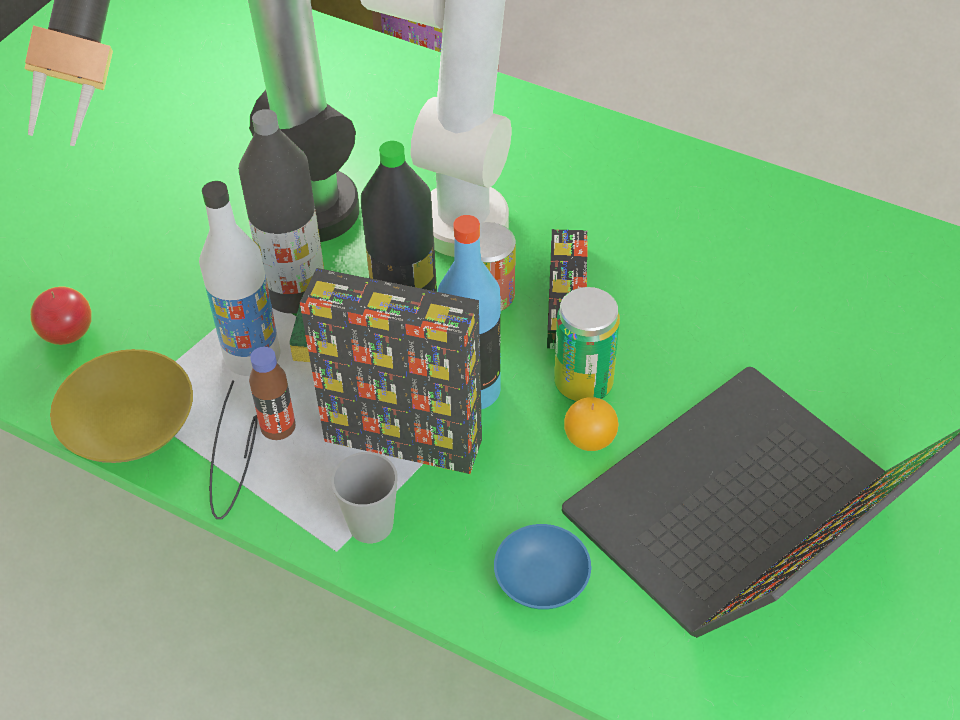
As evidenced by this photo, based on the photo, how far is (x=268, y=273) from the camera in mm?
1791

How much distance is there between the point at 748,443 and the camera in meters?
1.68

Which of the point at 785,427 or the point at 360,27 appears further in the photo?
the point at 360,27

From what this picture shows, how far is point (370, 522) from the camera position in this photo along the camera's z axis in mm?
1560

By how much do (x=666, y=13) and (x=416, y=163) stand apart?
195.3 centimetres

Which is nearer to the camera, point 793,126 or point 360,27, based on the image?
point 360,27

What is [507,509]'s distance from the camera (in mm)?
1637

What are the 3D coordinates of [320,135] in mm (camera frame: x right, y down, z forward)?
(-214, -301, 1797)

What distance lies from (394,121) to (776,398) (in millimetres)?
764

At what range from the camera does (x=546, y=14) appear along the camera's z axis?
11.719 feet

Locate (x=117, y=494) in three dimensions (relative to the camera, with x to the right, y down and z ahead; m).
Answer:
(-0.707, 0.262, 2.616)

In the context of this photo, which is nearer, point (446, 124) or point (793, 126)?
point (446, 124)

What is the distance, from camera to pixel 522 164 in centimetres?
203.1

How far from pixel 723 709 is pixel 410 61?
47.02 inches

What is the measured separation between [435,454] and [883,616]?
56.0 cm

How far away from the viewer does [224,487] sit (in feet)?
5.46

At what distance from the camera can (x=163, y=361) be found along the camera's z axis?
174.2cm
